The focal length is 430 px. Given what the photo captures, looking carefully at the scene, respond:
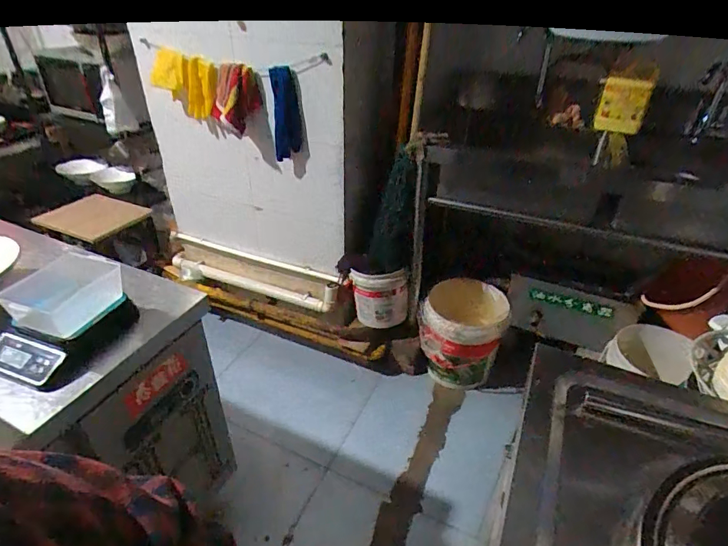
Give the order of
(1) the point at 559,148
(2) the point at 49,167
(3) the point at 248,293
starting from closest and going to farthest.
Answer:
1. (1) the point at 559,148
2. (3) the point at 248,293
3. (2) the point at 49,167

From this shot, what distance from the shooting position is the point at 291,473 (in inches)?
54.84

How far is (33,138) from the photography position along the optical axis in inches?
79.61

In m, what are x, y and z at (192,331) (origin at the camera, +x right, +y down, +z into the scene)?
(-0.369, 0.126, 0.934)

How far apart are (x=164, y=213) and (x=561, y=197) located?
1.684 meters

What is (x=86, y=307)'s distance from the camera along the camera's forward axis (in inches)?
30.84

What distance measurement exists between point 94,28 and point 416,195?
148.3 centimetres

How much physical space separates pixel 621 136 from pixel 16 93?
259.5cm

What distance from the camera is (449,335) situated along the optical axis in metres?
1.503

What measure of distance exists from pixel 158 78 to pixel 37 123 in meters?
0.689

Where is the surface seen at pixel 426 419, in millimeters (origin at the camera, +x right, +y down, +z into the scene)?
(220, 521, 1539)

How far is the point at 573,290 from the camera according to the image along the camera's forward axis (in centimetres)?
151.6

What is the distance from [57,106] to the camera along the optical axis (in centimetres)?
194.7

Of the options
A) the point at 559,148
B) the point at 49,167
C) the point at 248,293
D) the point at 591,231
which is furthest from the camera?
the point at 49,167

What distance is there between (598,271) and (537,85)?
0.651 meters

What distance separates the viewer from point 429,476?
1387 millimetres

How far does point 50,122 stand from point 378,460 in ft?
6.759

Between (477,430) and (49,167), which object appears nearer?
(477,430)

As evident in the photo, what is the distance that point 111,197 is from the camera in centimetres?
196.0

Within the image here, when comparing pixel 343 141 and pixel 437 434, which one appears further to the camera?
pixel 437 434

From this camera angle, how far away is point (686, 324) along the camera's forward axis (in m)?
1.350

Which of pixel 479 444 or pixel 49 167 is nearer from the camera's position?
pixel 479 444

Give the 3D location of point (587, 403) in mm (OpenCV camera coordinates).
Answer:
(338, 197, 657)
